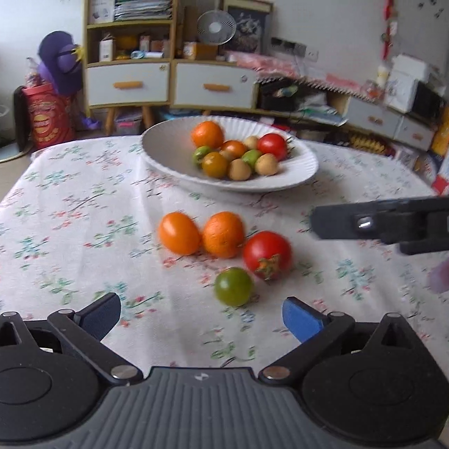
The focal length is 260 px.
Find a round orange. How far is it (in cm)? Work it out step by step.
Position in the image: (223, 234)
Endpoints: (214, 255), (233, 213)
Apparent size = sqrt((233 - 214)^2 + (255 - 213)^2) = 46 px
True size: about 3.6 cm
Depth = focal length * true size / apparent size = 260 * 3.6 / 46 = 20.3 cm
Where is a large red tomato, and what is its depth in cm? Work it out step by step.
Position in the image: (267, 252)
Endpoints: (253, 235), (282, 273)
Apparent size = sqrt((282 - 253)^2 + (273 - 235)^2) = 48 px
True size: about 3.5 cm
Depth = focal length * true size / apparent size = 260 * 3.5 / 48 = 19.0 cm
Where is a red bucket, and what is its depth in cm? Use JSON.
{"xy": [49, 108], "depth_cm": 95.6}
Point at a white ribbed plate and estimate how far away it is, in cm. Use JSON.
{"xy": [169, 147], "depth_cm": 29.8}
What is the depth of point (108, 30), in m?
0.822
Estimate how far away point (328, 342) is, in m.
0.071
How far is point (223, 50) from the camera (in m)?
1.031
